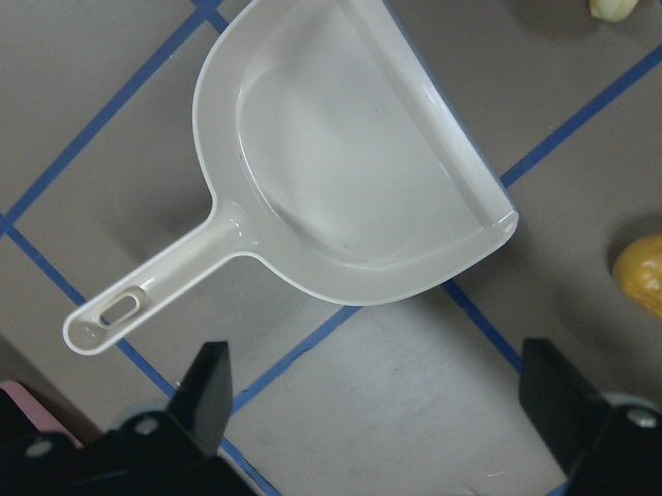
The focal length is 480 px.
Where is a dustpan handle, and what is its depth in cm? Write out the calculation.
Position in the image: (163, 278)
Edges: (69, 345), (244, 222)
Apparent size = sqrt((244 - 69)**2 + (345 - 222)**2) = 214 px
Actual size ~ 16.0 cm
Depth = focal length * actual size / apparent size = 480 * 16.0 / 214 = 35.9 cm
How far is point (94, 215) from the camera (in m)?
0.388
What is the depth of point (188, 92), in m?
0.370
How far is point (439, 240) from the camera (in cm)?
35.2
